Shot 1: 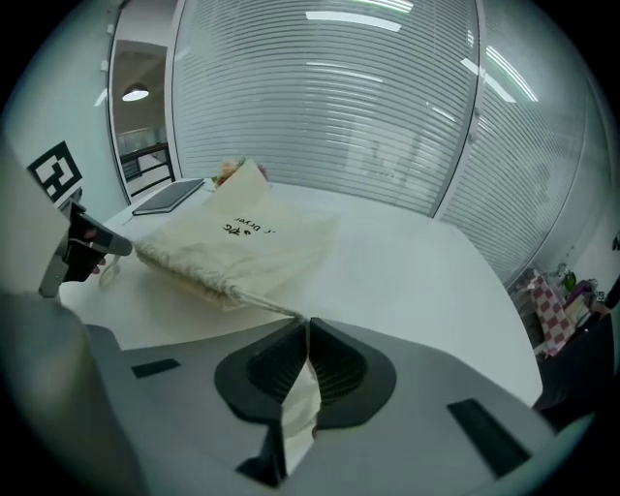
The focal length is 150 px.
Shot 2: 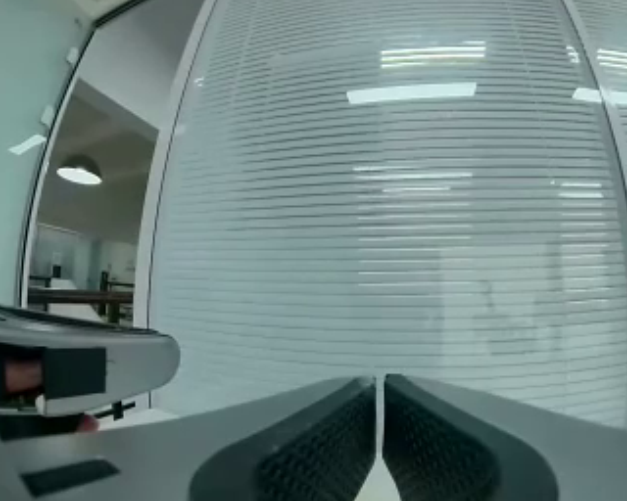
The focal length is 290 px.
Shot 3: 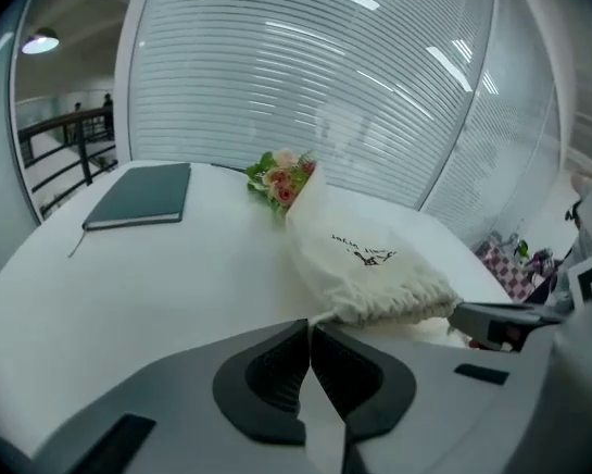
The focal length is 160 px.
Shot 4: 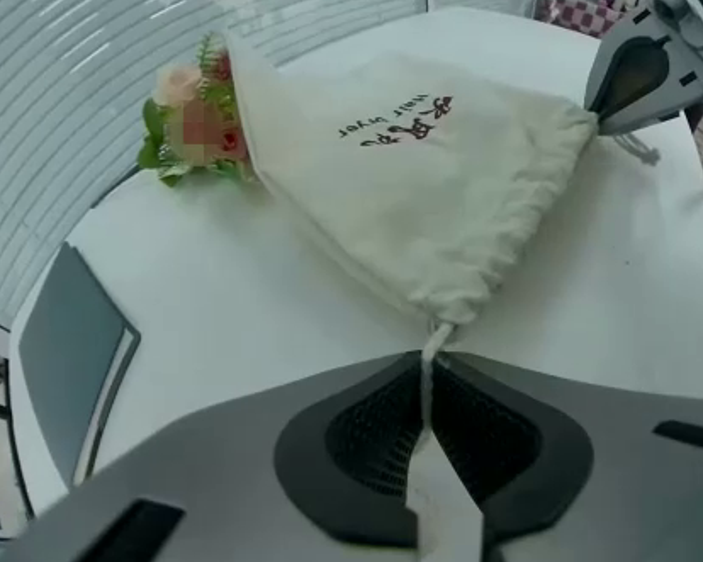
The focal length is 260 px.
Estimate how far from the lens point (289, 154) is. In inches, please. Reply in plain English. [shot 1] The camera sees point (289, 154) at a depth of 16.6 inches.
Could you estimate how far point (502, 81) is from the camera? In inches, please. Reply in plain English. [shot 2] The image puts point (502, 81) at a depth of 19.7 inches.
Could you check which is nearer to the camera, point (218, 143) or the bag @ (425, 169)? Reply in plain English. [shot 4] Between point (218, 143) and the bag @ (425, 169), the one closer to the camera is the bag @ (425, 169).
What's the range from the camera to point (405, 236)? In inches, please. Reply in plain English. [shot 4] From the lens, point (405, 236) is about 5.2 inches away.
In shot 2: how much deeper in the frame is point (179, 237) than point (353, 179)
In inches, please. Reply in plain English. Relative to point (353, 179), point (179, 237) is further back by 5.1 inches.
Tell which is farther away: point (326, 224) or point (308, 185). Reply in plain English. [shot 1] For point (326, 224) versus point (308, 185), the deeper object is point (308, 185).
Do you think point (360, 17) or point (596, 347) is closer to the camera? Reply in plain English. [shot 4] Depth-wise, of point (360, 17) and point (596, 347), the nearer is point (596, 347).
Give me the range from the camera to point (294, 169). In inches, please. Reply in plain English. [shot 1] The estimated depth of point (294, 169) from the camera is 17.7 inches.
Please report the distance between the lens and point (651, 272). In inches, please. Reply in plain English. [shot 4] Looking through the camera, point (651, 272) is about 3.6 inches away.
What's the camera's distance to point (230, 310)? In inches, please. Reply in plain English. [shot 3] The z-distance from the camera to point (230, 310) is 5.3 inches.
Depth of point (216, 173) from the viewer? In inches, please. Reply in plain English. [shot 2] The range from the camera to point (216, 173) is 27.8 inches.
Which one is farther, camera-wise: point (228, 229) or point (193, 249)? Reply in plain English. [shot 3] From the camera's viewpoint, the farther of point (228, 229) and point (193, 249) is point (228, 229).
